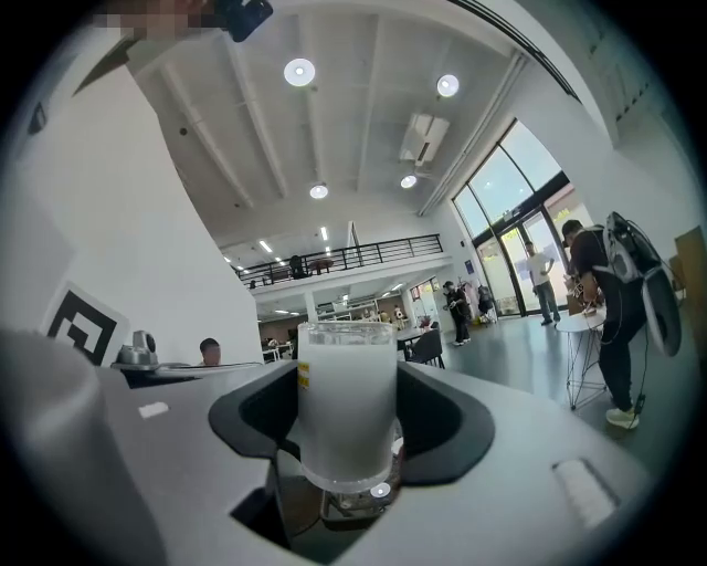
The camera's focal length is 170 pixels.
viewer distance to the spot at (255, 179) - 4.33m
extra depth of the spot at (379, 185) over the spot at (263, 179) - 1.01m
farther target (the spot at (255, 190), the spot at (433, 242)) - The spot at (433, 242)
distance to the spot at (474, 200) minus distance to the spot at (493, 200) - 0.65m
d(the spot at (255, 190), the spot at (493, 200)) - 7.25m
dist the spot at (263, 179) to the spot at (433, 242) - 6.24m
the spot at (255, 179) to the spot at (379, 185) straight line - 4.17m
